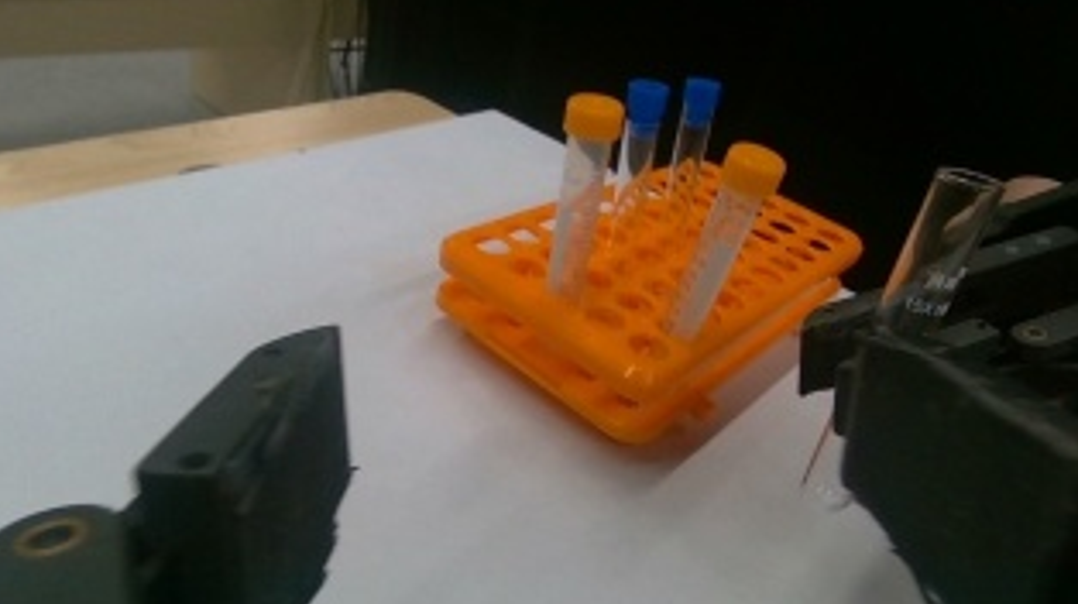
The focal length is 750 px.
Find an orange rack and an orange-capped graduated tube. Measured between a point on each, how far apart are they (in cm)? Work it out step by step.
Orange rack: pixel (636, 375), depth ≈ 28.8 cm
Orange-capped graduated tube: pixel (595, 111), depth ≈ 26.8 cm
Offset across the image ≈ 9.7 cm
Depth offset = 28.8 - 26.8 = 2.0 cm
Distance = √(offset across the image² + depth offset²) = √(9.7² + 2.0²) = 9.9 cm
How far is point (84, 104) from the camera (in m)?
1.99
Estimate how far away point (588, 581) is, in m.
0.27
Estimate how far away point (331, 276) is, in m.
0.38
